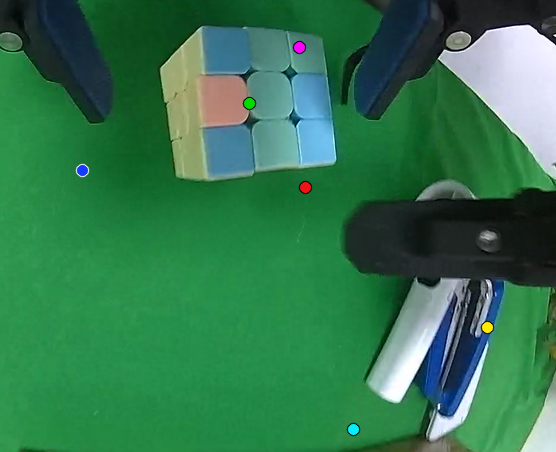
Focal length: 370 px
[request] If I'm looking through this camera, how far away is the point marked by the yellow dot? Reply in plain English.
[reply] The point marked by the yellow dot has a depth from the camera of 0.255 m.
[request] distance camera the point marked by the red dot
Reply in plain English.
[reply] In this image, the depth of the point marked by the red dot is roughly 0.214 m.
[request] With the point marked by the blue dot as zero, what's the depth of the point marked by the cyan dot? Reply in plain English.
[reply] With the point marked by the blue dot set to zero depth, the point marked by the cyan dot sits at 0.107 m.
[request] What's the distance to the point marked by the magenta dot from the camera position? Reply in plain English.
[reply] The point marked by the magenta dot appears at a camera distance of 0.139 m.
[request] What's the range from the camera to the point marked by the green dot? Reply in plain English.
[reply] In camera coordinates, the point marked by the green dot has a depth of 0.132 m.
